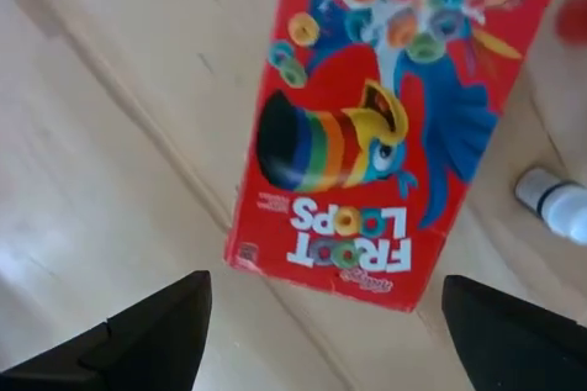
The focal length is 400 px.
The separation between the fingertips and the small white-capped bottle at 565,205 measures 9.0cm.
